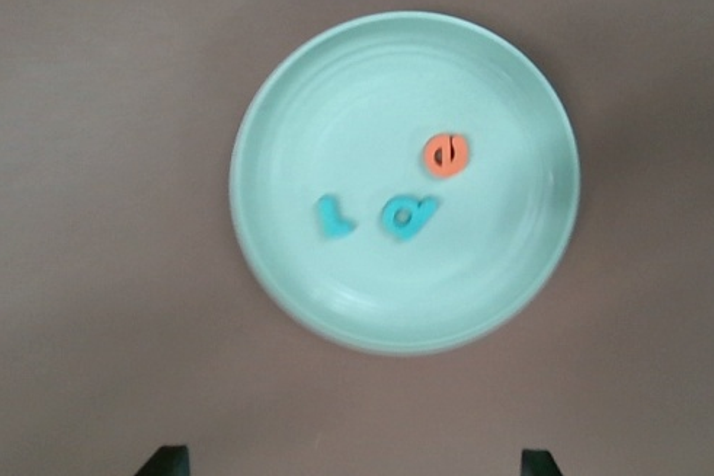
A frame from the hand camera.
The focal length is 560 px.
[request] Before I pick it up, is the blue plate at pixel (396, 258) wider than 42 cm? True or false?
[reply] false
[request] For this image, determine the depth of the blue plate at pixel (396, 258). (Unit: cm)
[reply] 36.2 cm
